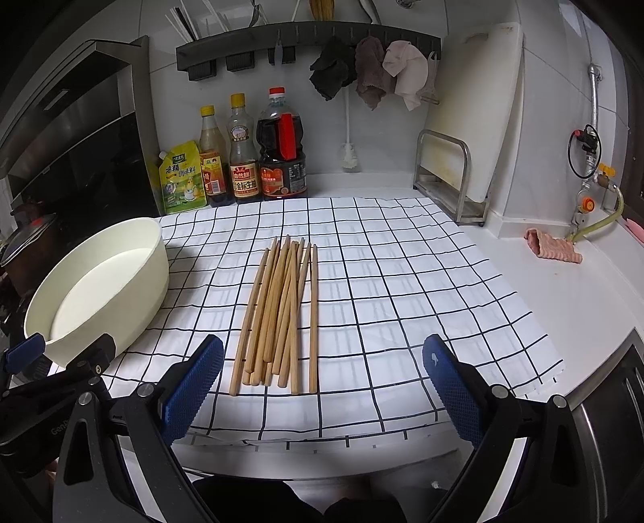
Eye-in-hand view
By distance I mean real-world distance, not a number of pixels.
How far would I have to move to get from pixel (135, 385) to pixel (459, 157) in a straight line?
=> 23.9 inches
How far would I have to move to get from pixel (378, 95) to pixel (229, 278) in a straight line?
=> 17.7 inches
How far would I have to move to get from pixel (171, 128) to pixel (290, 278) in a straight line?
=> 20.6 inches
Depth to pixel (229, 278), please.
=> 12.9 inches
